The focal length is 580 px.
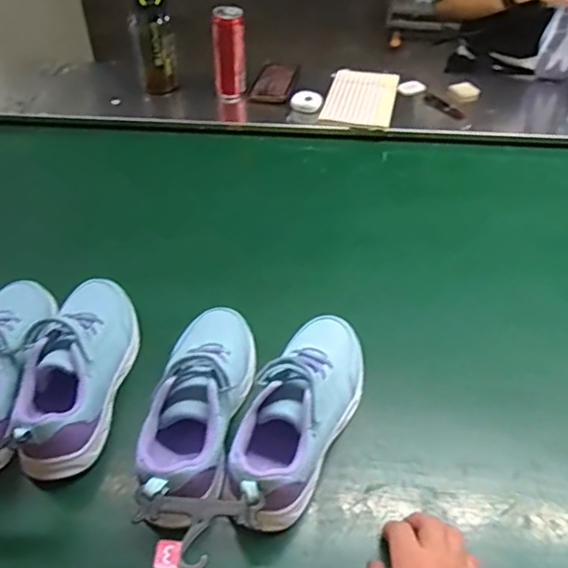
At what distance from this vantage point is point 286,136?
1076 mm

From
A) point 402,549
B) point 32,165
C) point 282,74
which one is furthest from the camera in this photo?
point 282,74

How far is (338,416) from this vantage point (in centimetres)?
57.4

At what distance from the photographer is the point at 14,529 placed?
55.0 centimetres

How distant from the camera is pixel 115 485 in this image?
56.3 cm

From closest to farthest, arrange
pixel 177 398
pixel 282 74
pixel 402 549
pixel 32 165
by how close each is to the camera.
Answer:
pixel 402 549 → pixel 177 398 → pixel 32 165 → pixel 282 74

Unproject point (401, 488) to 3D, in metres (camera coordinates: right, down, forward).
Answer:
(0.114, 0.198, 0.561)

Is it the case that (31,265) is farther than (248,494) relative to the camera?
Yes

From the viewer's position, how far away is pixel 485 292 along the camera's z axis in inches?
32.43

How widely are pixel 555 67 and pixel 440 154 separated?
0.340m

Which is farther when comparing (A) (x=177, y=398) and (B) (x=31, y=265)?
(B) (x=31, y=265)

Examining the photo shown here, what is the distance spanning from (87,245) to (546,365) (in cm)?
81.3

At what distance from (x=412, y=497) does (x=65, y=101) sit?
1.095 meters

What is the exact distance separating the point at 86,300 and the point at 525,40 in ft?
3.210

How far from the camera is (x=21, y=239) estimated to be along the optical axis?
1.037 metres

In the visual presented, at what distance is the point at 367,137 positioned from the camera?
1.031 meters

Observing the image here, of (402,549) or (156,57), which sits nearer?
(402,549)

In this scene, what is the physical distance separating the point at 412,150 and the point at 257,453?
630mm

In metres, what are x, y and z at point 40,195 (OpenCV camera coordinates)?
(-0.424, -0.155, 1.006)

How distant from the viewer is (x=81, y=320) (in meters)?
0.635

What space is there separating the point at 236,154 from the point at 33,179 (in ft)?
1.168

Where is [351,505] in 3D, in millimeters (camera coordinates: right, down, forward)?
(64, 208, 544)

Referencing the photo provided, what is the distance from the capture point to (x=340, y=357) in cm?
61.5
